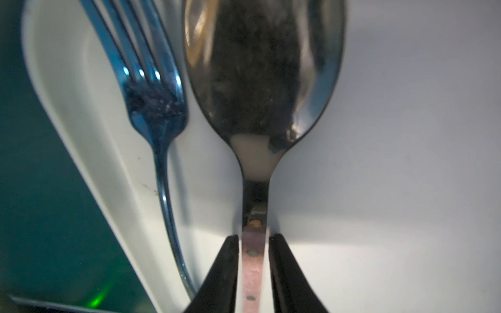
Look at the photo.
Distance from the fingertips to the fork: 89 millimeters.
